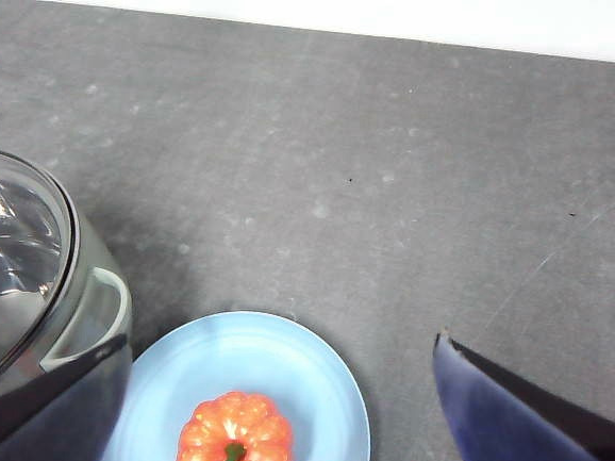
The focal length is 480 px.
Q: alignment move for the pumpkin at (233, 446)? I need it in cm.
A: left 3.2 cm, then down 15.5 cm
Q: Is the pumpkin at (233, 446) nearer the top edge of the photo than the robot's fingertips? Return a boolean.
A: false
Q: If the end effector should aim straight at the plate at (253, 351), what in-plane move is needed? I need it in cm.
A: left 2.4 cm, then down 15.1 cm
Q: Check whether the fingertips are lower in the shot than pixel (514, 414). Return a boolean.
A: false
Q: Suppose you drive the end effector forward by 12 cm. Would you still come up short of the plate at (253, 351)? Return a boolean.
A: true
